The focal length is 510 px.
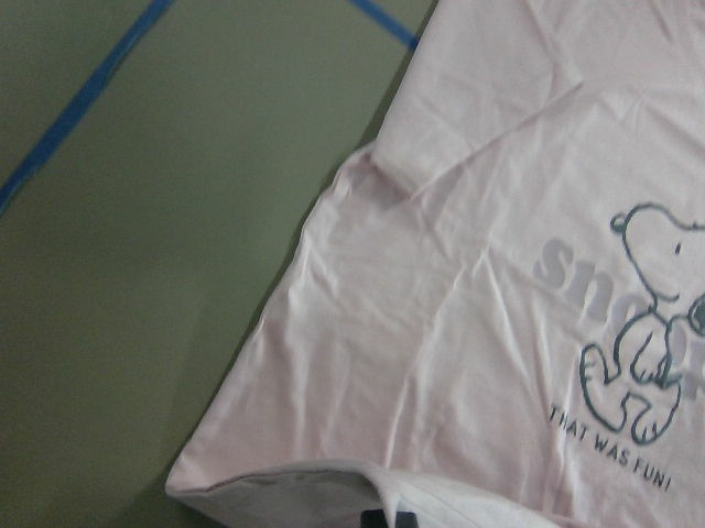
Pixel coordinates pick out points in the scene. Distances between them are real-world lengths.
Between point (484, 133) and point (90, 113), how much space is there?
0.805 feet

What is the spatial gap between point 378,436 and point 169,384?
4.95 inches

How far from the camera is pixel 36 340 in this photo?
0.896 feet

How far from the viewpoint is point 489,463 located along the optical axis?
1.058 ft

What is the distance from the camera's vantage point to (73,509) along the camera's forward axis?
10.48 inches

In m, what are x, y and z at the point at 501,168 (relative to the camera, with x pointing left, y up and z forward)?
(-0.102, 0.067, 0.351)

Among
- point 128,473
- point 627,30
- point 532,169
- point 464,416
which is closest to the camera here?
point 128,473

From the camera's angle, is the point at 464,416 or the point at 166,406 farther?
the point at 464,416

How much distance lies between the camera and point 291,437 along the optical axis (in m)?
0.297

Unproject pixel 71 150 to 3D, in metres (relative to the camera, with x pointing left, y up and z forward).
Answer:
(0.157, 0.065, 0.284)

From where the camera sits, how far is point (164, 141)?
29.7 cm

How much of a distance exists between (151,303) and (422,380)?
16.8cm

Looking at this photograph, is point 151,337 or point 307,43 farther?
point 307,43

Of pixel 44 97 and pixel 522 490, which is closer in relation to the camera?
pixel 44 97

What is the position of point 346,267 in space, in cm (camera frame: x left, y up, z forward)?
(0.4, -0.1, 31.7)

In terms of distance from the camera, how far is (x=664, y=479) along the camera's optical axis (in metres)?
0.357

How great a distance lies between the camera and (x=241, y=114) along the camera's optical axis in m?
0.311

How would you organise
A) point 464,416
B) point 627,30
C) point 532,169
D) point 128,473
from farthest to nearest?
point 627,30 > point 532,169 > point 464,416 > point 128,473

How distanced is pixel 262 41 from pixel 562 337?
27.6cm

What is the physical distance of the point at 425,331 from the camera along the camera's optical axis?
0.325m

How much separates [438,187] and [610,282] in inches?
5.65

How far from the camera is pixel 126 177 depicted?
0.953ft

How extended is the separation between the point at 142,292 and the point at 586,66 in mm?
346
